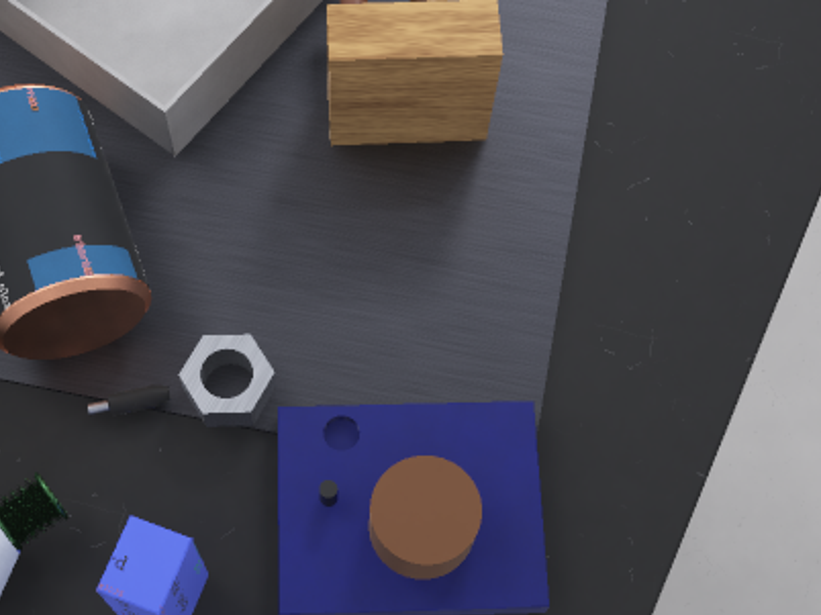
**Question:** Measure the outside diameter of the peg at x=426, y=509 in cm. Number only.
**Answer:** 4.8

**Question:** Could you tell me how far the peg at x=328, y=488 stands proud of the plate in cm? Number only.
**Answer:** 1.6

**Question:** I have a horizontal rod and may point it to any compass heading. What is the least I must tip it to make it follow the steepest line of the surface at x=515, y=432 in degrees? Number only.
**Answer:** 0

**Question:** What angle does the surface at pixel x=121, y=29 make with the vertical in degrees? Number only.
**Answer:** 90

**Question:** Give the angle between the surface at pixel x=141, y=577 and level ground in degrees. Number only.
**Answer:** 0

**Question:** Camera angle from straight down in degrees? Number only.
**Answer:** 23

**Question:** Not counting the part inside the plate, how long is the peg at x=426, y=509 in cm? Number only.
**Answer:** 3.1

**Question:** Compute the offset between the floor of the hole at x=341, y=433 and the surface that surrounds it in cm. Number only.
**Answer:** 0.6

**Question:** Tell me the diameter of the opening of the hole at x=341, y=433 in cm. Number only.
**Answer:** 1.7

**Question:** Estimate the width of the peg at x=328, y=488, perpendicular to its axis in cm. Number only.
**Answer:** 0.8

